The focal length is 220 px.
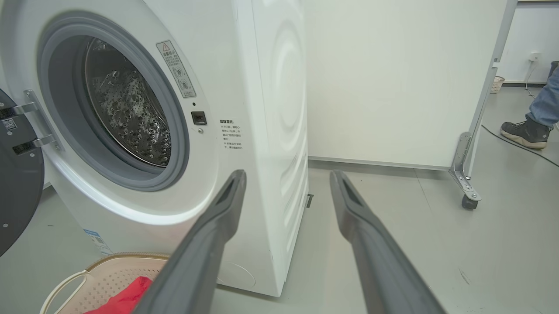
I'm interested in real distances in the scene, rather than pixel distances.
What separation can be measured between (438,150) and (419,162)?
8.4 centimetres

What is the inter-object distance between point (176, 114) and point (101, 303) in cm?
52.7

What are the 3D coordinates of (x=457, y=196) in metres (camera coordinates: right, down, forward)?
(0.726, 0.101, 0.825)

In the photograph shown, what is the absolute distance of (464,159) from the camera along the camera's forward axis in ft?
2.745

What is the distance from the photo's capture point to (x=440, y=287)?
53.0cm

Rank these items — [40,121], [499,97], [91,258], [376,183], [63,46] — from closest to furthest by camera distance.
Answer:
[63,46]
[40,121]
[91,258]
[376,183]
[499,97]

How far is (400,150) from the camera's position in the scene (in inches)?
35.10

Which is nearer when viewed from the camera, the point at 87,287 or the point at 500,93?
the point at 87,287

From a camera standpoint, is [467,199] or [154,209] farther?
[467,199]

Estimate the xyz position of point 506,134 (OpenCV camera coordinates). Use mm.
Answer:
(1442, -232, 1249)

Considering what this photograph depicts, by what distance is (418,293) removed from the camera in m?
0.055

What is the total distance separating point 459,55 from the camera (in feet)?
2.194

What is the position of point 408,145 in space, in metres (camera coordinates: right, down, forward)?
(0.547, -0.109, 0.871)

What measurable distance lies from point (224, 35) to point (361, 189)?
830 mm

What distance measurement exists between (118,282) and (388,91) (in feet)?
3.451

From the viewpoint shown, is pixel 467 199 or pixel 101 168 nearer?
pixel 101 168

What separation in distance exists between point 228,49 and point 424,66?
760 mm

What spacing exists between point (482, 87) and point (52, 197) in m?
1.977

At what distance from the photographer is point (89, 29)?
30.9 centimetres

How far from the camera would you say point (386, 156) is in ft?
3.025

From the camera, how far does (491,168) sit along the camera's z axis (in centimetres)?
97.1

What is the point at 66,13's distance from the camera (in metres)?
0.308

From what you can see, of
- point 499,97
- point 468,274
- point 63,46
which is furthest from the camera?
point 499,97
